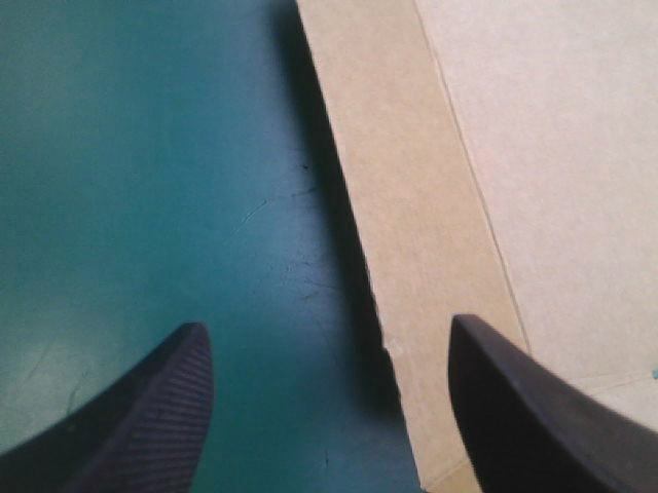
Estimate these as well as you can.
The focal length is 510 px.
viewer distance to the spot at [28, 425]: 0.225 m
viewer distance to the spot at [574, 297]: 0.257 m
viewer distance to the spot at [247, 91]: 0.269 m
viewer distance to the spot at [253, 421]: 0.233 m
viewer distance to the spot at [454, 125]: 0.270 m
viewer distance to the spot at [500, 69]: 0.282 m
